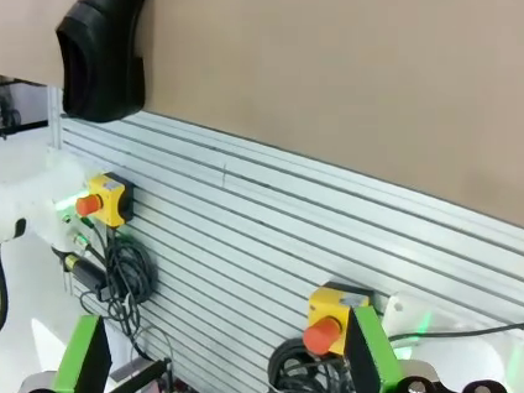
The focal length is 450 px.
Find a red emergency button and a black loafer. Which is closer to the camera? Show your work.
Red emergency button: pixel (320, 335), depth ≈ 52.4 cm
Black loafer: pixel (103, 69), depth ≈ 47.4 cm
Depths: 47.4 < 52.4
Closer to the camera: black loafer
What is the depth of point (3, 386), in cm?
124.3
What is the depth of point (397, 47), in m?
0.34
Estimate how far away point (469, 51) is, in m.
0.30
